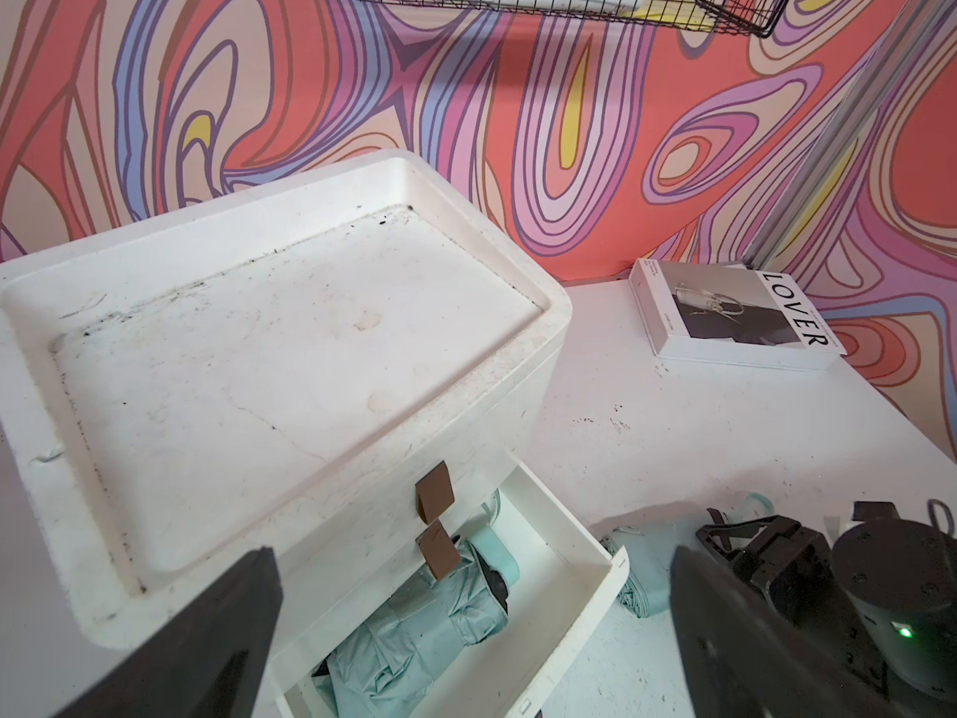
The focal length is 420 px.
the bottom drawer at (503, 675) L/R = right
end effector to the bottom drawer at (503, 675) axial = 13 centimeters
Aim at the bottom drawer at (503, 675) image vertical direction = down
